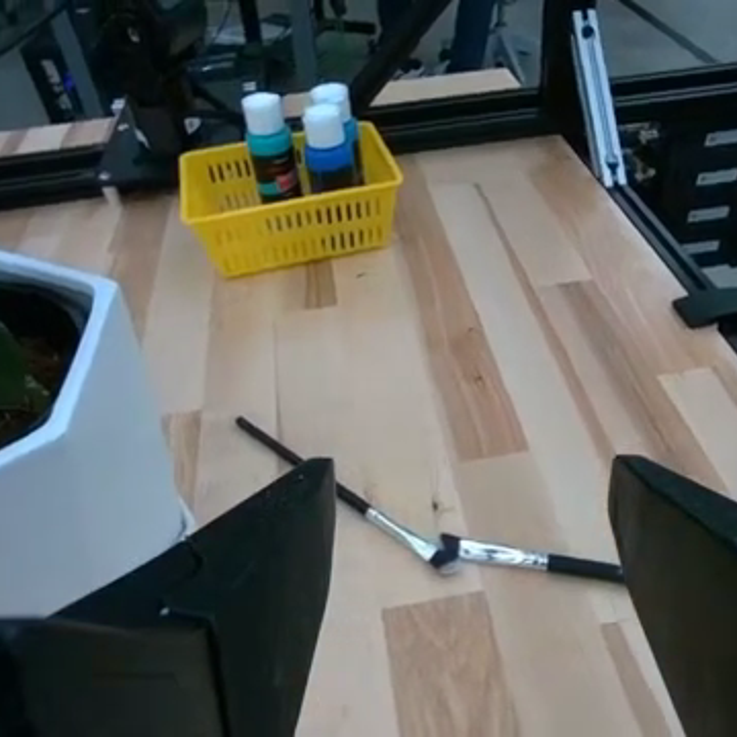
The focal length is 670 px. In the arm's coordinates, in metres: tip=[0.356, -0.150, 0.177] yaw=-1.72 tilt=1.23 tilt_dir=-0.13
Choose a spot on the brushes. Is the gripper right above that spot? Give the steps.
Brushes: at (441, 543)
Spot straight below the gripper: below the picture
Error right in the picture ≈ -0.015 m
Error up in the picture ≈ 0.120 m
Picture right, in the arm's axes = (cos(yaw), sin(yaw)) = (cos(-1.72), sin(-1.72)) = (-0.149, -0.989)
Picture up, in the arm's axes = (-sin(yaw), cos(yaw)) = (0.989, -0.149)
Move = error right × picture right + error up × picture up = -0.015 × (-0.149, -0.989) + 0.120 × (0.989, -0.149) = (0.121, -0.003) m
Target = tip + move = (0.356, -0.150) + (0.121, -0.003) = (0.477, -0.153) m
Distance to move = √(0.121² + (-0.003)²) = 0.121 m
Lined up (within 0.02 m)? 0.121 ≥ 0.02, so no
